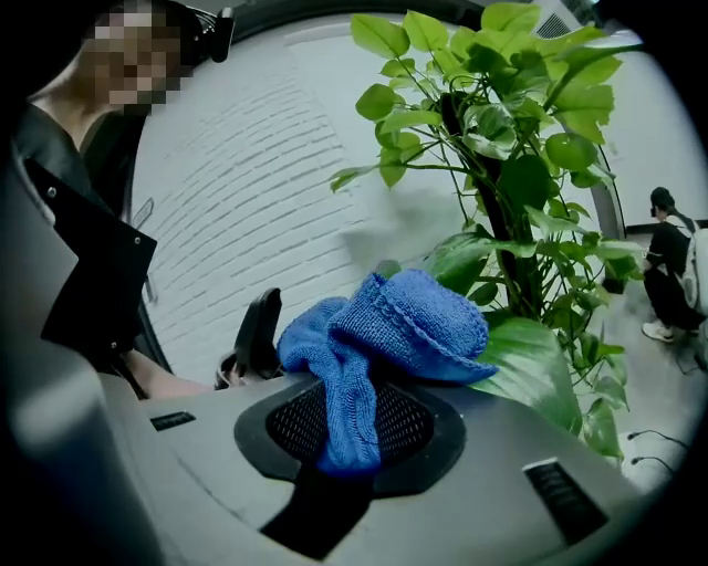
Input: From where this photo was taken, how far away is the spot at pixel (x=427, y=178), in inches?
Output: 22.9
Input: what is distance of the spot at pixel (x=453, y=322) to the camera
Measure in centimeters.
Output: 7.3
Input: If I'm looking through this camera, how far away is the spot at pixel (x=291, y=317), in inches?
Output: 25.1
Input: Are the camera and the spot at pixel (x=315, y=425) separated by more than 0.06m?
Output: Yes
